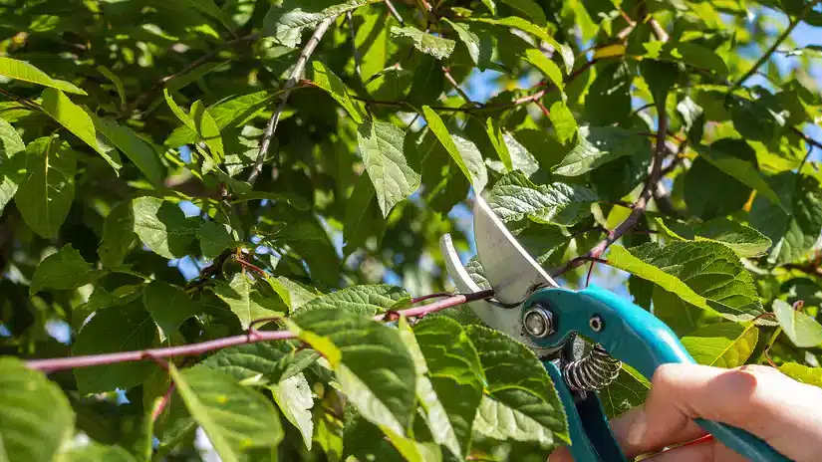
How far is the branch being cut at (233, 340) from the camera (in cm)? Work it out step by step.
Edge pixels: (35, 370), (493, 293)
Real span ≈ 17.2 cm
Span in pixels = √((493 - 35)² + (370 - 293)²) = 464 px
Focal length ≈ 1610 px
Depth = focal length × real span / span in pixels = 1610 × 17.2 / 464 = 59.7 cm
